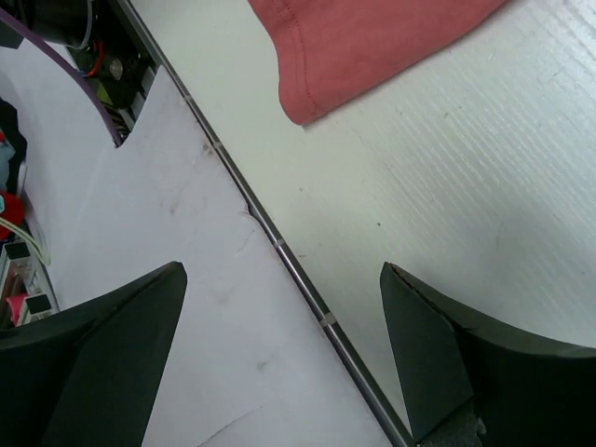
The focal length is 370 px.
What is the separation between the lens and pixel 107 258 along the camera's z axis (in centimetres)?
45.1

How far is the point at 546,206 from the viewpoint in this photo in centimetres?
16.2

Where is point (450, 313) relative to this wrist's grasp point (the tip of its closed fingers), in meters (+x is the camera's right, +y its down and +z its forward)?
(0.045, 0.005, -0.058)

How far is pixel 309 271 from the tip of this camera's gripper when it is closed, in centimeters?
10.6

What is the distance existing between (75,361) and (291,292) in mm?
192

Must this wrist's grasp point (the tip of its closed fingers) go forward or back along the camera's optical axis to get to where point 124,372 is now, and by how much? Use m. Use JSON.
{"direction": "back", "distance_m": 0.053}

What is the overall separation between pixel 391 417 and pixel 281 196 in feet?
0.533

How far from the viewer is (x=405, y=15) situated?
184 millimetres

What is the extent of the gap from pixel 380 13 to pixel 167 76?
0.657ft

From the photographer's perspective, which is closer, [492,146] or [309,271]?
[492,146]

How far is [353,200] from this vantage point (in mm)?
223

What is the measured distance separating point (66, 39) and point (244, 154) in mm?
237

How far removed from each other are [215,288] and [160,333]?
201mm

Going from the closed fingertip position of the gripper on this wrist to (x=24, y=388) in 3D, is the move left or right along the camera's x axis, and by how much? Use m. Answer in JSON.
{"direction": "left", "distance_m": 0.040}

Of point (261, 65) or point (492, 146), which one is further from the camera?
point (261, 65)

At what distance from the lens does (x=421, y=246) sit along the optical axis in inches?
7.93

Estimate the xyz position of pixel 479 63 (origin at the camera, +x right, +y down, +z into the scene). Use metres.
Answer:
(0.085, -0.078, 0.170)

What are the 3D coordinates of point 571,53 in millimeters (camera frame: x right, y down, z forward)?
(112, -72, 149)

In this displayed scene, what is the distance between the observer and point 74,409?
76 millimetres

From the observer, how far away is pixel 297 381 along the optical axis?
0.897ft

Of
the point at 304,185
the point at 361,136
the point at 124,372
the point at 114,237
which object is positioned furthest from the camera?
the point at 114,237

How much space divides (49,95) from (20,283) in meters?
0.390

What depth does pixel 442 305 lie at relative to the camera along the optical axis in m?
0.097

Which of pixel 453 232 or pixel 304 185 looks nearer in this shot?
pixel 453 232

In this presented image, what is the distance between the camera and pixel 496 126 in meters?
0.169

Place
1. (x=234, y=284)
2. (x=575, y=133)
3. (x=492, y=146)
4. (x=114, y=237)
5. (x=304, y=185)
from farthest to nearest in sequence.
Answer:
(x=114, y=237)
(x=234, y=284)
(x=304, y=185)
(x=492, y=146)
(x=575, y=133)

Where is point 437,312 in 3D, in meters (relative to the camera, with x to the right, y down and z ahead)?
(0.035, 0.021, 0.093)
